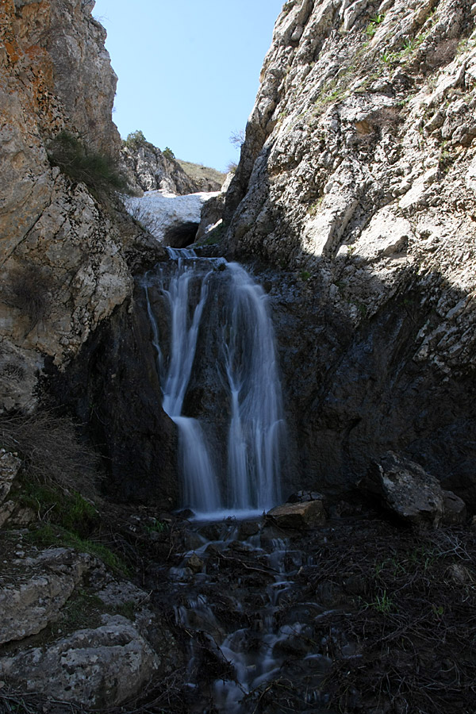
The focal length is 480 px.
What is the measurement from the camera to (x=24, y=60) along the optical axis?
26.6 ft

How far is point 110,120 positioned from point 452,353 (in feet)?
35.1

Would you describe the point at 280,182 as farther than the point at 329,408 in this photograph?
Yes

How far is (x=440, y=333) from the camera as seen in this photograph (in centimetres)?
883

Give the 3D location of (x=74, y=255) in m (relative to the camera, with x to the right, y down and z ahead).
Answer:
(-2.74, -1.71, 8.10)

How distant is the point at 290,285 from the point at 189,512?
5.62 m

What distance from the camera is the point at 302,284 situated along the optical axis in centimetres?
1085

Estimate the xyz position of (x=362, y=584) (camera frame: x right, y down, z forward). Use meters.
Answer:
(1.39, 2.55, 5.41)

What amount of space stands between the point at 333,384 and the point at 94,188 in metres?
5.85

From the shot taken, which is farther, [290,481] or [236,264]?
[236,264]

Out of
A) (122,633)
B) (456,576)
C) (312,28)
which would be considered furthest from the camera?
(312,28)

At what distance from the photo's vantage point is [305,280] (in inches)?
427

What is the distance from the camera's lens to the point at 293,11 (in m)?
16.1

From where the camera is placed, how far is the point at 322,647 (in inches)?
179

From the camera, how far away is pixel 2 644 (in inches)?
141

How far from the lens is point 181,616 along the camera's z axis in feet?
15.8

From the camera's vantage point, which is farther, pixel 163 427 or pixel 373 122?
pixel 373 122

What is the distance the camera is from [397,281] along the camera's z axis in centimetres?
960

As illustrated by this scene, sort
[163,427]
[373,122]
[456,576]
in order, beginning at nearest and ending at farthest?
[456,576] < [163,427] < [373,122]

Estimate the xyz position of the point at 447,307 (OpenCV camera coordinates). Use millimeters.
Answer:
(3865, -913, 8875)

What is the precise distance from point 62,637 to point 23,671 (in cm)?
40

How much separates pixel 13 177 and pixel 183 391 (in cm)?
480

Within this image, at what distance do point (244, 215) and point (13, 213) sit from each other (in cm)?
754
